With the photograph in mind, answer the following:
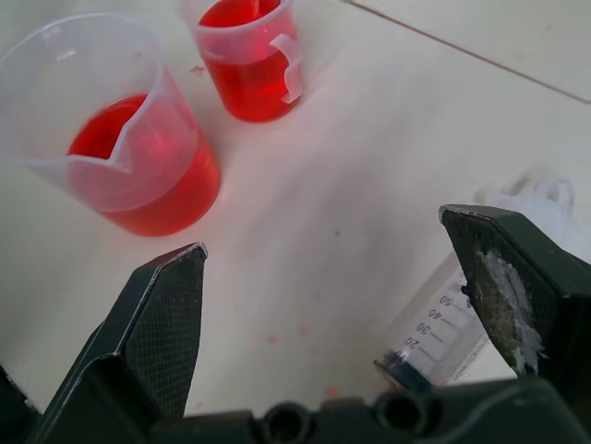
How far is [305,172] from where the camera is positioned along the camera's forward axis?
249 millimetres

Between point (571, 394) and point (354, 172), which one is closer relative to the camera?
point (571, 394)

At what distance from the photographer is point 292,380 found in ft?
0.650

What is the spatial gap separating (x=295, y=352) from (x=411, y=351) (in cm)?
6.3

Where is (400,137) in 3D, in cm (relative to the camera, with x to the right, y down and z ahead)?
(7.6, -5.8, 25.4)

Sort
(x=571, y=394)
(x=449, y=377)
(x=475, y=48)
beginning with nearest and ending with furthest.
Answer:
(x=571, y=394) < (x=449, y=377) < (x=475, y=48)

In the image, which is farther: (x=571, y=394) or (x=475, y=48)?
(x=475, y=48)

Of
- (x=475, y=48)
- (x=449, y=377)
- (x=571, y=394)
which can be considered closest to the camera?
(x=571, y=394)

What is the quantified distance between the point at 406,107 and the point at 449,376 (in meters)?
0.179

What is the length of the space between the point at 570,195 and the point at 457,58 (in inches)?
5.15

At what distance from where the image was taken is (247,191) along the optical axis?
246 mm

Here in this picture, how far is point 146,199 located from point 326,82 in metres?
0.160

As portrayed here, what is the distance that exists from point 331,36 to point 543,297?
0.284 metres

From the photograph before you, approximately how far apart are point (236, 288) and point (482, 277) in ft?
0.525

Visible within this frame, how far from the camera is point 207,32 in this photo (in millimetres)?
203

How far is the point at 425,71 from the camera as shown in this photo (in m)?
0.276

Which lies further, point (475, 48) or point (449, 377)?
point (475, 48)

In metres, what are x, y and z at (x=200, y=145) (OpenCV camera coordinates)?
(-0.054, -0.045, 0.220)

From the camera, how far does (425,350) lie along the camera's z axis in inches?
7.61

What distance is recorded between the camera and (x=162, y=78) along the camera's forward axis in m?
0.170

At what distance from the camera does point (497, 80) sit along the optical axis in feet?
0.885

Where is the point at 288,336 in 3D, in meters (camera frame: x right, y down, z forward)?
(-0.001, 0.065, 0.208)

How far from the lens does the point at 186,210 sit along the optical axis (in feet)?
0.745
